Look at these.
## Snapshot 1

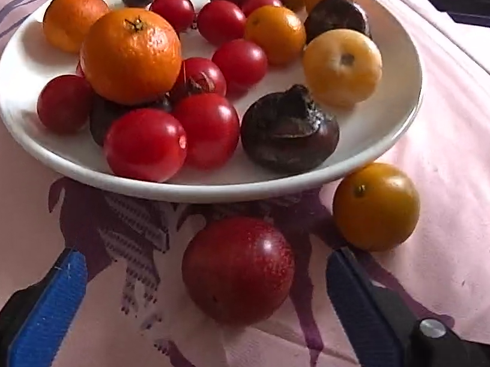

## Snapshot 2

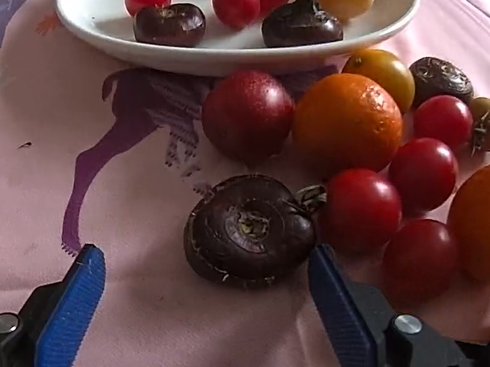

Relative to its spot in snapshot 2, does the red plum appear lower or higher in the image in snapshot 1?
lower
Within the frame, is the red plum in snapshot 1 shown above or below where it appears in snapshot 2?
below
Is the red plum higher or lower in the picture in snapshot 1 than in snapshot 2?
lower
